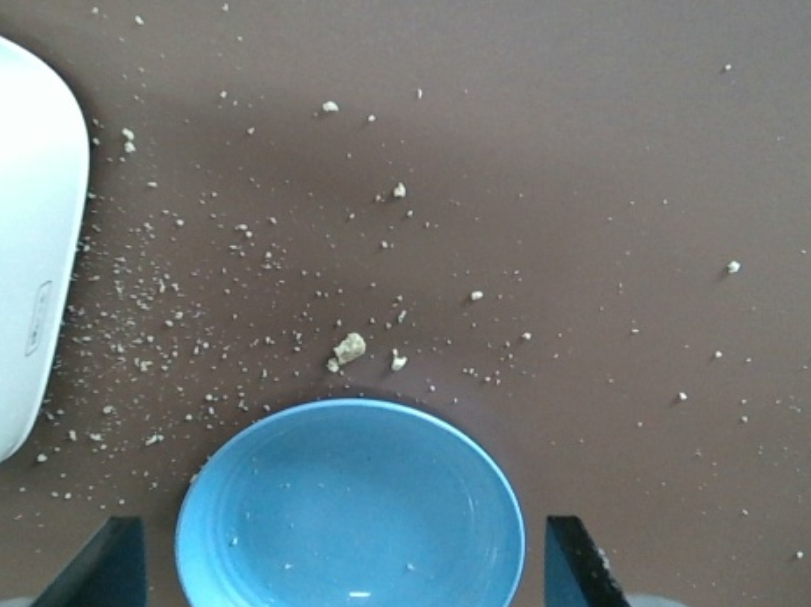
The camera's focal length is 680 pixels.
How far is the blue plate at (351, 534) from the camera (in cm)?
38.2
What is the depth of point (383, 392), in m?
0.380
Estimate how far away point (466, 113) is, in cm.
33.6
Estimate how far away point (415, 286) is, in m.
0.362
